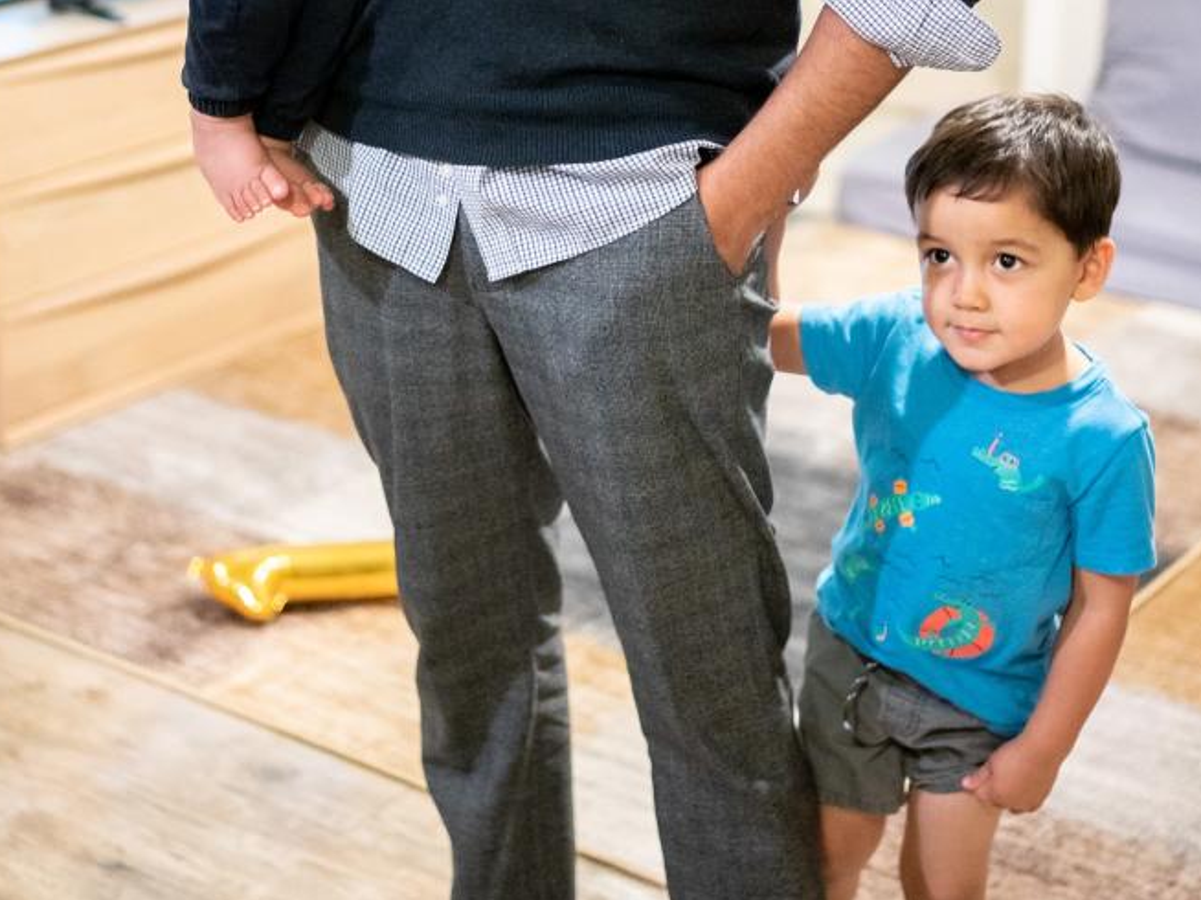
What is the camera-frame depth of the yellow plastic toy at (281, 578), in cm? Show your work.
Edge pixels: (202, 593), (395, 566)
Real size parallel to the image plane ≈ 24.2 cm
Size in pixels = sqrt((395 - 202)^2 + (593 - 566)^2) = 195 px
Focal length ≈ 2440 px
Depth = focal length * real size / size in pixels = 2440 * 24.2 / 195 = 302.8 cm
